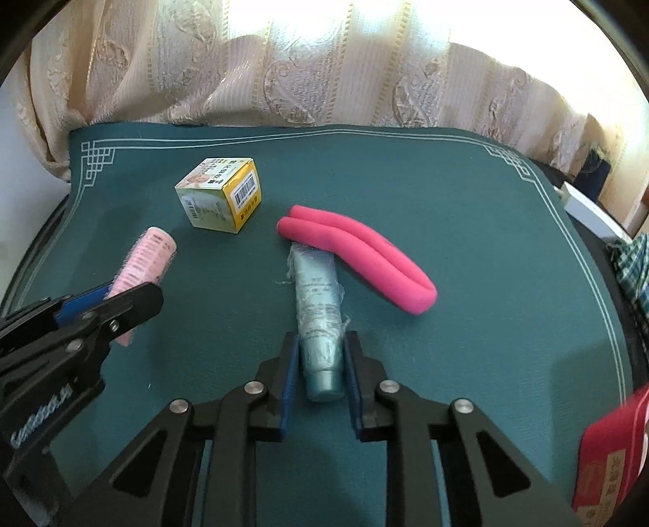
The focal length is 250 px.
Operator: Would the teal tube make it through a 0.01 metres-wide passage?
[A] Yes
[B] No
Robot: B
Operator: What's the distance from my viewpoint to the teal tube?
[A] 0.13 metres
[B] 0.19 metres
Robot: A
